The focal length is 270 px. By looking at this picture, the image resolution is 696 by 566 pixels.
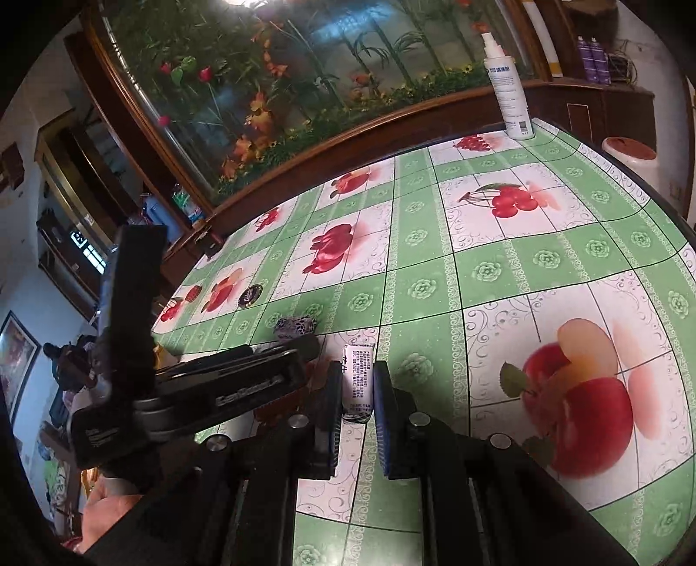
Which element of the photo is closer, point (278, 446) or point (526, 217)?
point (278, 446)

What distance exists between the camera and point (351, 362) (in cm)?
11.1

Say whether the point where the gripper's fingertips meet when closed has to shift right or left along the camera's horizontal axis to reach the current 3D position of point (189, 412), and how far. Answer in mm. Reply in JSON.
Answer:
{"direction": "left", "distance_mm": 69}

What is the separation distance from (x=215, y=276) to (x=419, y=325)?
0.412 m

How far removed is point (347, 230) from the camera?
0.315 meters

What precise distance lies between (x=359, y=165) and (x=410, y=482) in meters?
1.141

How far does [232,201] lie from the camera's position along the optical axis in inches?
47.63

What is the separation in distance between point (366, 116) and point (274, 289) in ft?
3.218

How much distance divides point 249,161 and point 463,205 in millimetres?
1212

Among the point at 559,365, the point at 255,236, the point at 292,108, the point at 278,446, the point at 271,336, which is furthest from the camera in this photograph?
the point at 292,108

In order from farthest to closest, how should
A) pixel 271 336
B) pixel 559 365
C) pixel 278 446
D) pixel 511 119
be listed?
pixel 511 119, pixel 271 336, pixel 559 365, pixel 278 446

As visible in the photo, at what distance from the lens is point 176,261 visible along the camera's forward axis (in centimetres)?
135.4

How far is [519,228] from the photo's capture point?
18.7 cm

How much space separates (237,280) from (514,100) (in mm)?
491

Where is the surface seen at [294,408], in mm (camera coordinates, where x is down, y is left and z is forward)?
(77, 43, 176)

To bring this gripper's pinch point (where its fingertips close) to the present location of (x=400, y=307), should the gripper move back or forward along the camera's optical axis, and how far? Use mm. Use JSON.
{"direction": "forward", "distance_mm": 67}

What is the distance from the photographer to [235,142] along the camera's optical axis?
1.035 m

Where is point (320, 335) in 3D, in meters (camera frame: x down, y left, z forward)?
(0.028, 0.028, 0.216)

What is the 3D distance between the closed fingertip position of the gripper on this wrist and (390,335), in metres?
0.060

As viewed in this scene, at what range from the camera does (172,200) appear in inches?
49.31

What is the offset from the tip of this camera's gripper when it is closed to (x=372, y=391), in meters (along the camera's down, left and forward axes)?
(0.000, -0.006, -0.026)

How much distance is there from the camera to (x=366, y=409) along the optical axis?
100 mm

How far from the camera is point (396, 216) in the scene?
28.6 cm

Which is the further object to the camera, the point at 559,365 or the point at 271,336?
the point at 271,336

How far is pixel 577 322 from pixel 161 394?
0.214 metres

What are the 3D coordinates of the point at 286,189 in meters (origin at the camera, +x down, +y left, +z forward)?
(-0.516, 0.319, 1.152)
